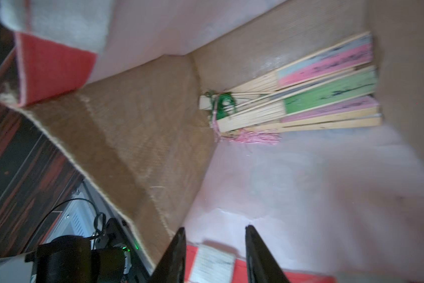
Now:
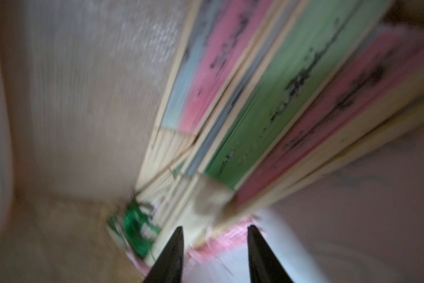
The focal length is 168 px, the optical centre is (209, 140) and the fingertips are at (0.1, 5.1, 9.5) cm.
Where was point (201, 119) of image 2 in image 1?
[291, 83]
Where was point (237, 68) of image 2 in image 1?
[321, 76]
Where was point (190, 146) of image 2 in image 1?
[274, 90]
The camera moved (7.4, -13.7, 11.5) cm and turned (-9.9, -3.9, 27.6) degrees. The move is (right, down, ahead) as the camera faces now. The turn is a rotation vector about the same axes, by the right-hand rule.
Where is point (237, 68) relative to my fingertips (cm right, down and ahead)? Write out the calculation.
Same point in image 1: (321, 76)
Lens distortion: small, but non-square pixels can throw off triangulation
Depth by eye ~ 7.7 cm
Right of the camera ~ 1.3 cm
Down from the camera ~ -3.1 cm
From the fingertips = (right, down, depth) - fingertips = (1.3, -3.1, 7.7) - (0.1, 5.1, 9.5) = (1.2, -8.2, -1.8) cm
Between the fingers? no
